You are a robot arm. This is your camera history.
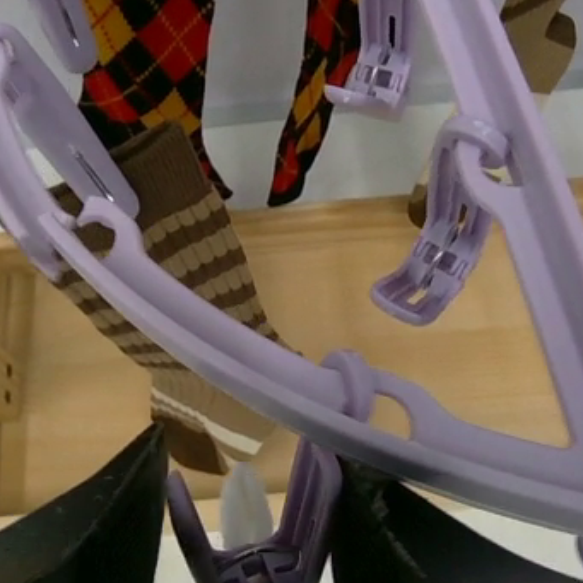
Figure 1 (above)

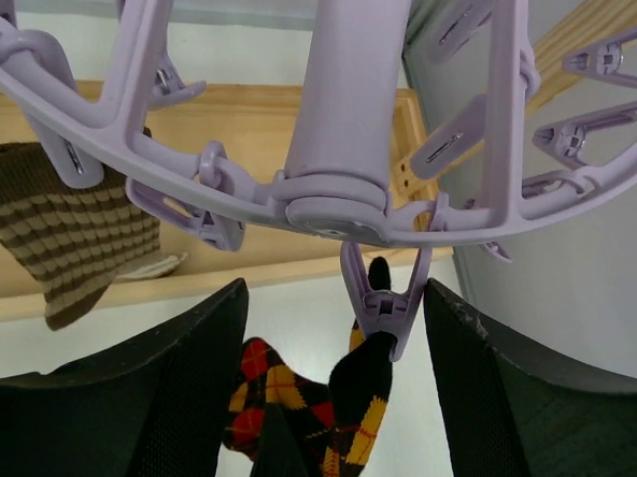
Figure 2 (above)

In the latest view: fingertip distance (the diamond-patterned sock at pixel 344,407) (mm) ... 58
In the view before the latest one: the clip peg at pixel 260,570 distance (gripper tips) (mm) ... 31
